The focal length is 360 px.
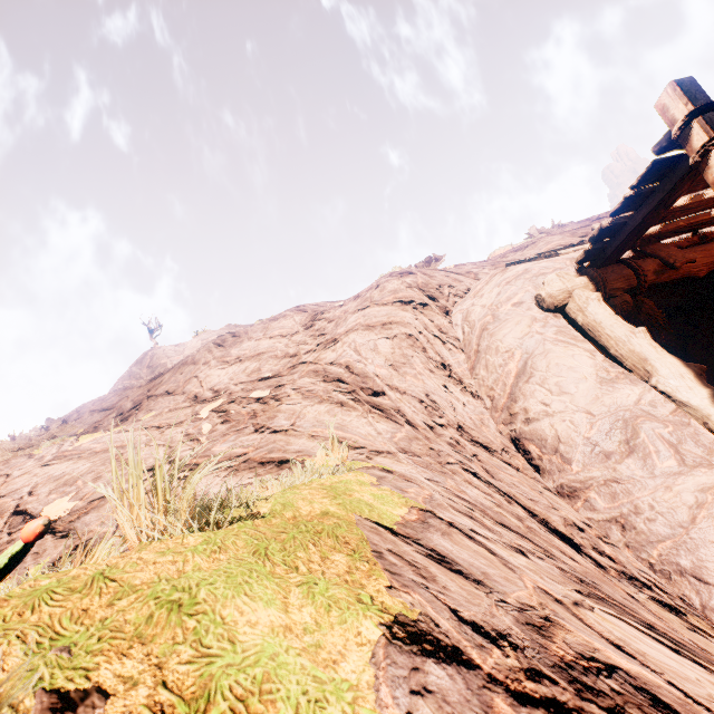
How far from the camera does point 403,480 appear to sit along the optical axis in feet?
6.75

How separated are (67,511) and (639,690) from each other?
4.09m

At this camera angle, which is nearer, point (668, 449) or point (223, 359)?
point (668, 449)

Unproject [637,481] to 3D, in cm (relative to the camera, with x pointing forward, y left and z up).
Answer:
(310, -244, -108)

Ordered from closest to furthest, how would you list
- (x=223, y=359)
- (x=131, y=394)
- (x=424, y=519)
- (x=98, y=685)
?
1. (x=98, y=685)
2. (x=424, y=519)
3. (x=223, y=359)
4. (x=131, y=394)

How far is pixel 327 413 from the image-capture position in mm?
4051

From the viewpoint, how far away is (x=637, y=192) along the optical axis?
3.83 m

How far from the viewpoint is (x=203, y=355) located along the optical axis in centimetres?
898

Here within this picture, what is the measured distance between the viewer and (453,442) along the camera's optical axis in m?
4.01

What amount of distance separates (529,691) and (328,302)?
33.3 feet

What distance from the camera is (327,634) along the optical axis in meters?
0.77

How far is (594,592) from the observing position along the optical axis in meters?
1.61

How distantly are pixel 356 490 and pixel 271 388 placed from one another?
3896 mm

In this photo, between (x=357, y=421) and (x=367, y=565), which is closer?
(x=367, y=565)

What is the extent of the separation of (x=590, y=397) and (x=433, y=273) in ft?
14.9

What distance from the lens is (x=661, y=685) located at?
0.94 metres

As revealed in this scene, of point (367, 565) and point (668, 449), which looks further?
point (668, 449)

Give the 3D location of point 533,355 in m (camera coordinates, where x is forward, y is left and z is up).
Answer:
(4.38, -2.17, 0.02)

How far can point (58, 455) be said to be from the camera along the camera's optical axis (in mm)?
5156

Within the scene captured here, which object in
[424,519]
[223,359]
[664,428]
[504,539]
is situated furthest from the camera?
[223,359]

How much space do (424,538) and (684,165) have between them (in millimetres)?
4443

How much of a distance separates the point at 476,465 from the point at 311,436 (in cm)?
170

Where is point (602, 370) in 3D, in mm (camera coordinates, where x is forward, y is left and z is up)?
(3943, -2717, -154)
